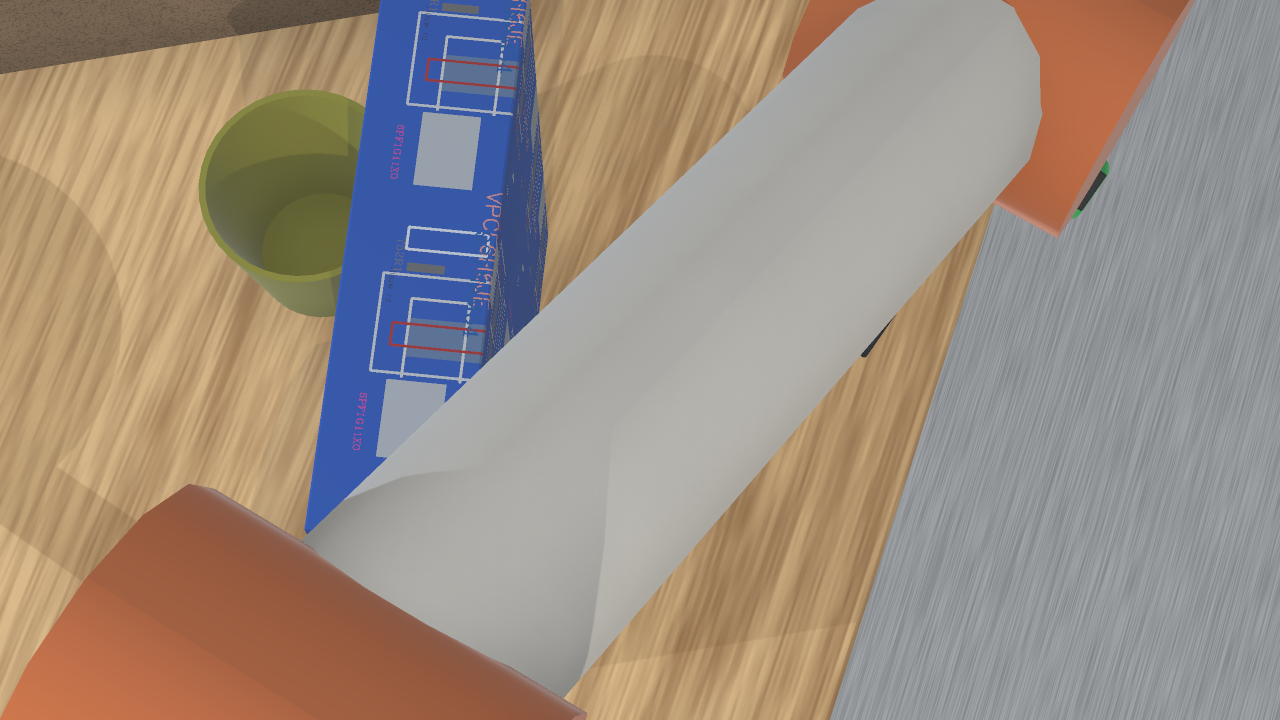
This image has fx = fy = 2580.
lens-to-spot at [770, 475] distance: 1.2 meters
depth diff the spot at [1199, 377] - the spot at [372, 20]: 0.7 meters
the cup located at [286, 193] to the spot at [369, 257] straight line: 0.3 meters
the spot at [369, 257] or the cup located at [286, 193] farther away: the cup located at [286, 193]
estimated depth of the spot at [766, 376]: 0.6 meters
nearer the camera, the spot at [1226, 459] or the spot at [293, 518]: the spot at [293, 518]
